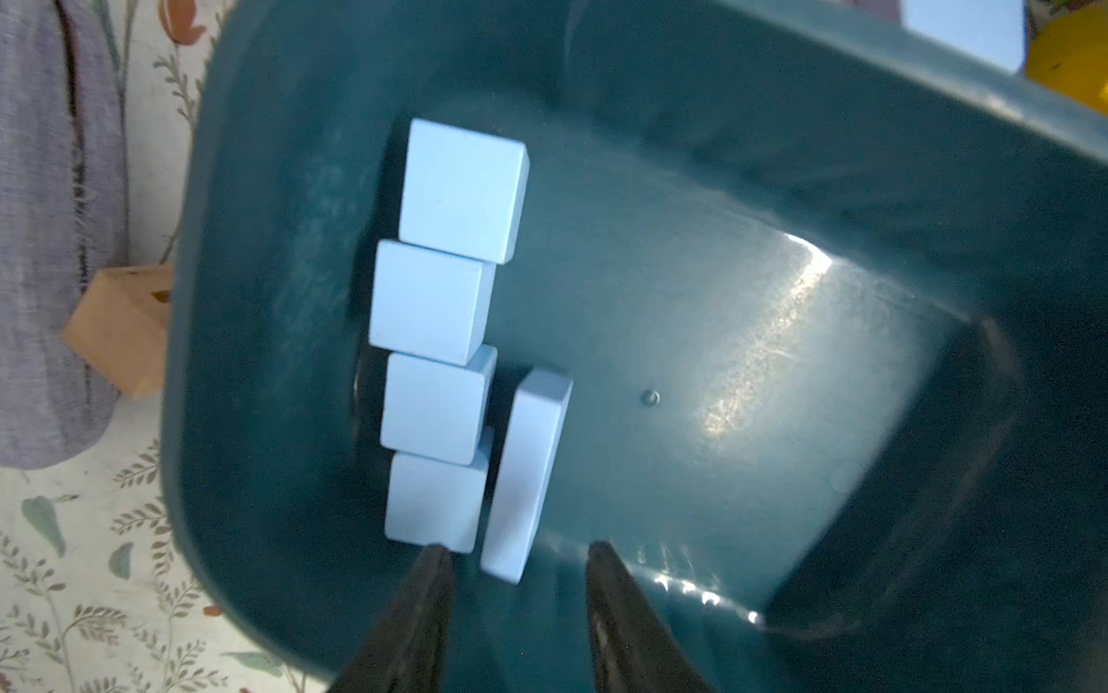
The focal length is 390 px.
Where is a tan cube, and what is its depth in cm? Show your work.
Location: (117, 328)
Edges: (111, 381), (121, 268)
Size in pixels = √((121 - 111)² + (381 - 268)²) = 113 px
Physical size ≈ 3.4 cm
Depth = focal length · physical size / size in pixels = 390 · 3.4 / 113 = 11.7 cm
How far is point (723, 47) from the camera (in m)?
0.067
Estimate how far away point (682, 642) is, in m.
0.066
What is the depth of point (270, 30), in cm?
6.3
